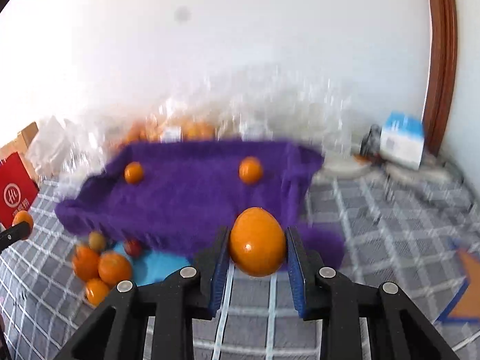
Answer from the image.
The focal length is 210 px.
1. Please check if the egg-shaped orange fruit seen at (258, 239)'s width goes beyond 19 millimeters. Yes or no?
yes
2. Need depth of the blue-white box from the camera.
315 millimeters
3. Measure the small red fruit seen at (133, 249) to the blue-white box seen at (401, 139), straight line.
443 millimeters
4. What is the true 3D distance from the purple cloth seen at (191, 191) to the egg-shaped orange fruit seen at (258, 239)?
215 millimeters
